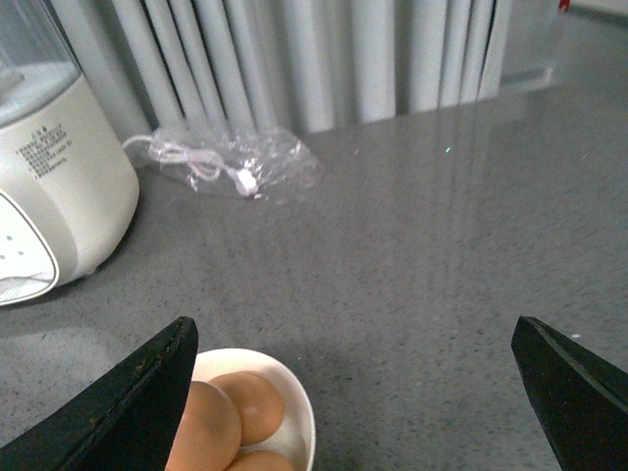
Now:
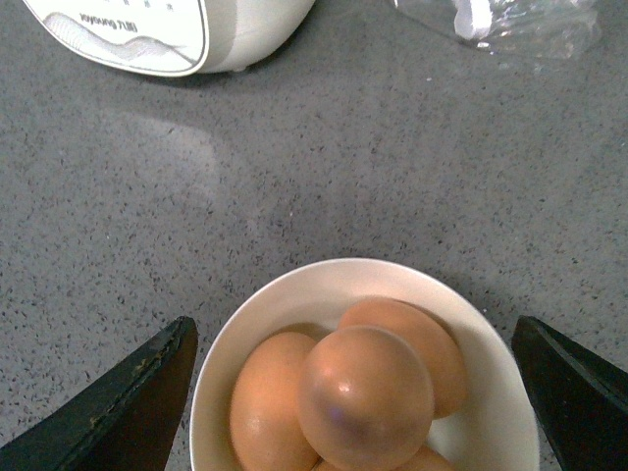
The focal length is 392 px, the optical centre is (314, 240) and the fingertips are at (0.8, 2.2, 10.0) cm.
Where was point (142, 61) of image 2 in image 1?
[7, 295]
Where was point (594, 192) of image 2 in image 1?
[346, 258]
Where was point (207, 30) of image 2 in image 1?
[54, 257]
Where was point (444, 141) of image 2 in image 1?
[248, 265]
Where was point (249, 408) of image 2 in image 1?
out of view
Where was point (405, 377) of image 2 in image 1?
[219, 409]
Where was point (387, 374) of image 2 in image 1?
[208, 409]
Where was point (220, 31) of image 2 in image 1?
[64, 254]
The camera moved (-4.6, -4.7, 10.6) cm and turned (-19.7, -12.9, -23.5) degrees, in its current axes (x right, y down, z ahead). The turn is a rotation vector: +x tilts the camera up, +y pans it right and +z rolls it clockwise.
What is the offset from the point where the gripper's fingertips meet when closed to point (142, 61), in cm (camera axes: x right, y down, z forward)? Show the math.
Match in image 1: (7, 295)
Lens distortion: small
With the camera's turn undone = (7, 295) rotated by (19.7, 12.9, 23.5) degrees = (145, 62)
Parallax in x = 145 − 142 = 3 px, too small to triangulate
Depth by eye ≈ 27.2 cm
Right of the camera ≈ -12.1 cm
Down from the camera ≈ -12.6 cm
Offset = (right, down, depth) − fingertips = (-12.1, -12.6, 27.2) − (0.8, 2.2, 10.0) = (-12.9, -14.8, 17.2) cm
If I closed now, would that point be between the fingertips? no
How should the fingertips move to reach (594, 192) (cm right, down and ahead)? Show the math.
Match in image 1: (346, 258)
Lens distortion: small
With the camera's turn undone = (346, 258) rotated by (19.7, 12.9, 23.5) degrees = (458, 153)
Parallax in x = 458 − 594 = -136 px
Pixels from centre = 458 − 314 = 144 px
Depth = (focal length × move right − pixels from centre × move ahead) ÷ parallax = (392 × (-4.6) − 144 × 10.6) ÷ (-136) = (-1803.2 − 1526.4) ÷ (-136) = -3329.6 ÷ (-136) = 24.5 cm
Right of the camera ≈ 17.7 cm
Down from the camera ≈ -3.0 cm
Offset = (right, down, depth) − fingertips = (17.7, -3.0, 24.5) − (0.8, 2.2, 10.0) = (16.9, -5.2, 14.5) cm
If I closed now, would that point be between the fingertips? no
